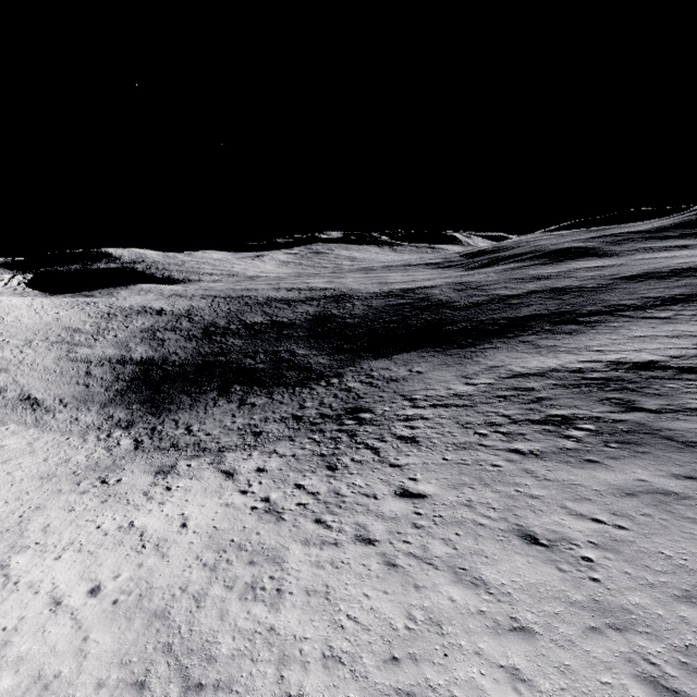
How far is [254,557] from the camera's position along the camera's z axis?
38.8ft

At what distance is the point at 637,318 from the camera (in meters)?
32.5

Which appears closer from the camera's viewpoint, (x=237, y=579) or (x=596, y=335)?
(x=237, y=579)

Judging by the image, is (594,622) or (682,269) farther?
(682,269)

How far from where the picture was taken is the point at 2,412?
1592 inches

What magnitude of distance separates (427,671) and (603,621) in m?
3.87

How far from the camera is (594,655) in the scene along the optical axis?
6652 mm

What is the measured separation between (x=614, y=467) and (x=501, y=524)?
17.9 feet

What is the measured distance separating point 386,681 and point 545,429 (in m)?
14.0

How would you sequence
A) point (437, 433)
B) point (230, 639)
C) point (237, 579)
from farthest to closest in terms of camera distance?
point (437, 433) > point (237, 579) > point (230, 639)

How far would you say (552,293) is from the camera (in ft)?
166

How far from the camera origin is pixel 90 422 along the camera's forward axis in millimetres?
39688

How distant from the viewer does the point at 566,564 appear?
8953 millimetres

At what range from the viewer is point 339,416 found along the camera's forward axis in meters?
27.9

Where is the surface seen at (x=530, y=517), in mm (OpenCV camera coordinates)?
(5807, 5391, 11094)

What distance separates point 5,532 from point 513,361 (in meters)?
34.5

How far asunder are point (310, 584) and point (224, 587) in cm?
271

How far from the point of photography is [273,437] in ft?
86.9

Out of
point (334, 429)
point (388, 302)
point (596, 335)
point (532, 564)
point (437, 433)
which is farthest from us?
point (388, 302)

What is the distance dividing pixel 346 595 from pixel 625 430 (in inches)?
553

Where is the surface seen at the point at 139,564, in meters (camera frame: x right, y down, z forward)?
(-7.45, 7.72, 12.45)

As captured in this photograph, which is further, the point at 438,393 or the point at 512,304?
the point at 512,304

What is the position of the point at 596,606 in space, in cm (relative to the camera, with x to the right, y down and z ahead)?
(546, 567, 768)
